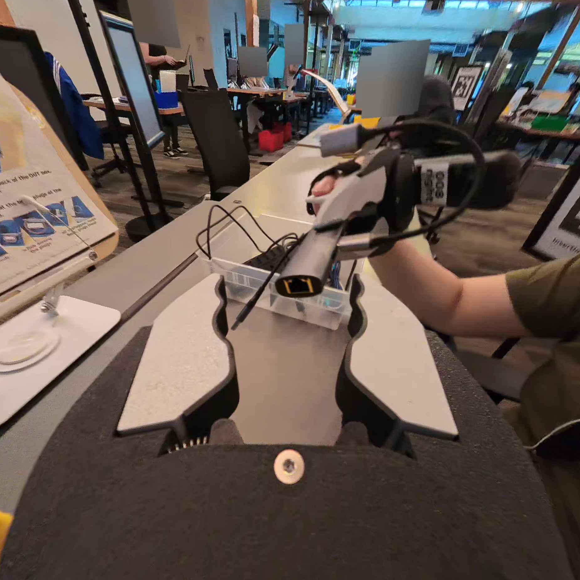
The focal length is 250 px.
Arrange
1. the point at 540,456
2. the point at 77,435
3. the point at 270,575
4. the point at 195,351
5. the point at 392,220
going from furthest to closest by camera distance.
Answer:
the point at 540,456 > the point at 392,220 > the point at 195,351 > the point at 77,435 > the point at 270,575

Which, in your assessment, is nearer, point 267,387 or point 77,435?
point 77,435

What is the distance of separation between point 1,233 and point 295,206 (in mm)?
805

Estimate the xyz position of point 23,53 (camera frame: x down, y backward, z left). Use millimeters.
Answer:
(-565, -602, 633)

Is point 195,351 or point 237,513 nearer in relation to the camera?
point 237,513

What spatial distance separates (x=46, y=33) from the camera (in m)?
3.46

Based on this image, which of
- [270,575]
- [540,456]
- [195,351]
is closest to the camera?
[270,575]

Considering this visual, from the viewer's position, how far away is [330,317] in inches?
17.50

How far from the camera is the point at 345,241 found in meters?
0.17

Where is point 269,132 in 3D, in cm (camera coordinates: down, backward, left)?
(-270.0, -429.0, 35.7)

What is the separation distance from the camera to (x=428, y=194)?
259mm

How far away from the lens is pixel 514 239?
2.35 metres

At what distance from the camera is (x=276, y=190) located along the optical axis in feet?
3.57

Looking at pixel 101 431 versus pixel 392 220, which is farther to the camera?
pixel 392 220

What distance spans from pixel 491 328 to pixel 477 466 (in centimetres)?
40.0

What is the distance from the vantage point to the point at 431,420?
0.202ft

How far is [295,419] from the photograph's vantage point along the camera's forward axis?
33.9 cm

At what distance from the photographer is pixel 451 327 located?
1.310 feet

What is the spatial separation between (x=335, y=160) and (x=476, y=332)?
147.5 centimetres

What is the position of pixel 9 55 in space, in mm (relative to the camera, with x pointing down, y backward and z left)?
(-549, -590, 653)

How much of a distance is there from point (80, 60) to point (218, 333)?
6109mm

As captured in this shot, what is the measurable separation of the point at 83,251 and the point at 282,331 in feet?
1.06
